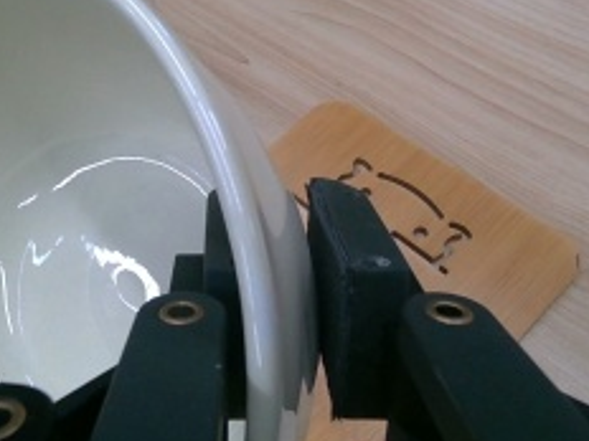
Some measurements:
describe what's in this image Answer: A black two-finger gripper is holding the rim of a glossy white bowl, with a flat wooden board with a cut-out animal face design lying on a light wood-grain surface.
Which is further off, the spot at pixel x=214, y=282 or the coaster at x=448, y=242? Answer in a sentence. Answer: The coaster at x=448, y=242 is the more distant one.
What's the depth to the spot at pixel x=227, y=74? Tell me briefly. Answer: Around 315 mm.
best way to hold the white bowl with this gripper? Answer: Pinch the rim, keep it level
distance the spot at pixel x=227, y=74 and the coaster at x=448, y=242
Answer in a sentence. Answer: It's about 158 mm.
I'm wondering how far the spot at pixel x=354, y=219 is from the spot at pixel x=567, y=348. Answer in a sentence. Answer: That's roughly 160 mm.
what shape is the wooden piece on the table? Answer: It's a flat square with rounded corners.
